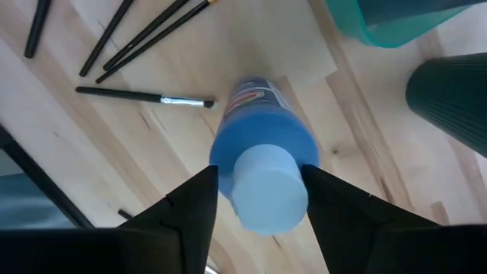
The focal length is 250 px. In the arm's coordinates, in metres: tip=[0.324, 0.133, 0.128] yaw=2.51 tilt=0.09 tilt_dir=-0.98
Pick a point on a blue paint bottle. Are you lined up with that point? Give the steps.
Blue paint bottle: at (262, 152)
Spot straight below the gripper: (266, 177)
Gap right in the image ≈ -0.002 m
Gap up in the image ≈ 0.016 m
Image right, in the arm's axes = (cos(yaw), sin(yaw)) = (cos(2.51), sin(2.51)) = (-0.807, 0.590)
Image up, in the arm's axes = (-sin(yaw), cos(yaw)) = (-0.590, -0.807)
Move = gap right * image right + gap up * image up = -0.002 * (-0.807, 0.590) + 0.016 * (-0.590, -0.807) = (-0.008, -0.014) m
Goal = tip + move = (0.324, 0.133) + (-0.008, -0.014) = (0.316, 0.119) m
Distance to move = sqrt((-0.008)^2 + (-0.014)^2) = 0.016 m
Lined up (within 0.02 m)? 0.016 < 0.02, so yes
